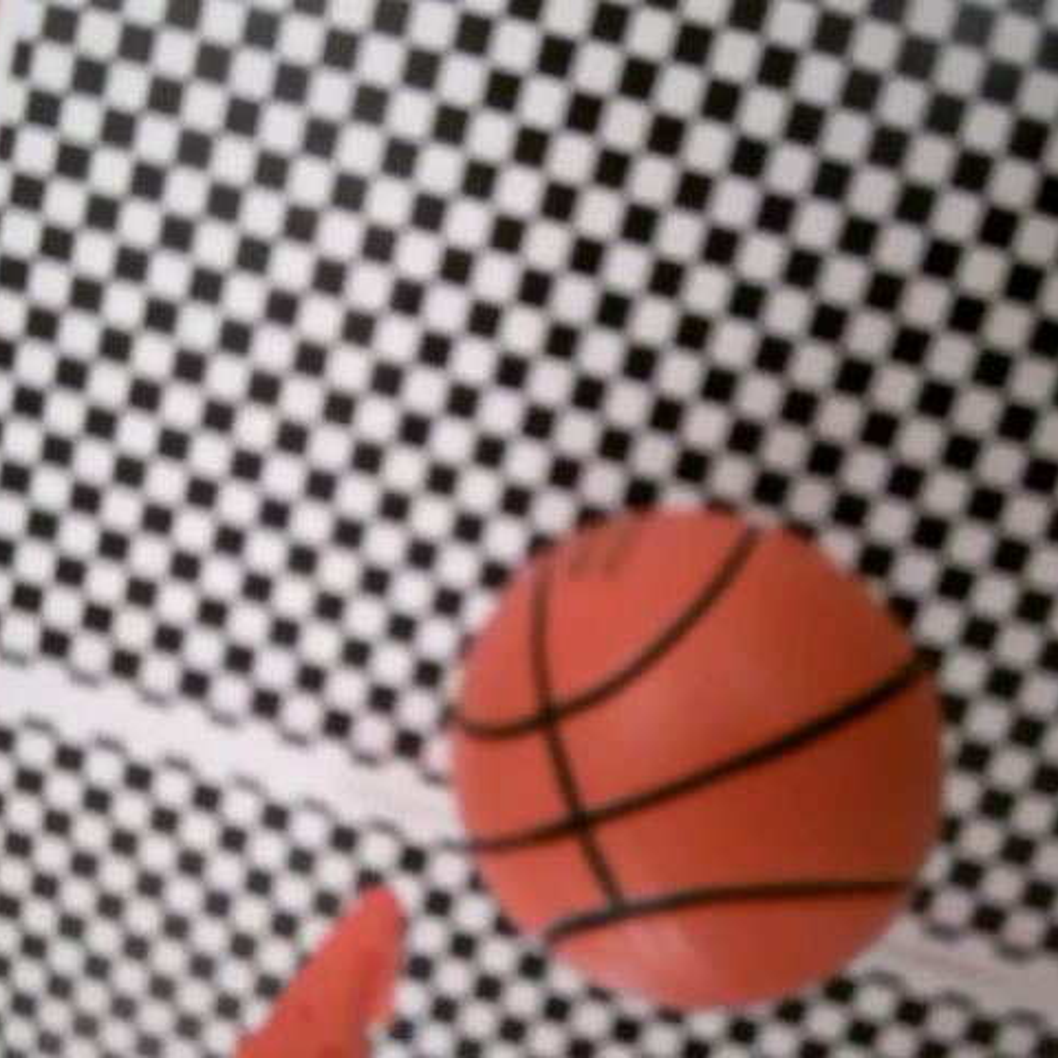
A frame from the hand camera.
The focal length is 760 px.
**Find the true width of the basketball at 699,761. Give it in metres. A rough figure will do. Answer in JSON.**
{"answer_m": 0.05}

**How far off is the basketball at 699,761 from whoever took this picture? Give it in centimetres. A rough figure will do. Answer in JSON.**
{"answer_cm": 7}

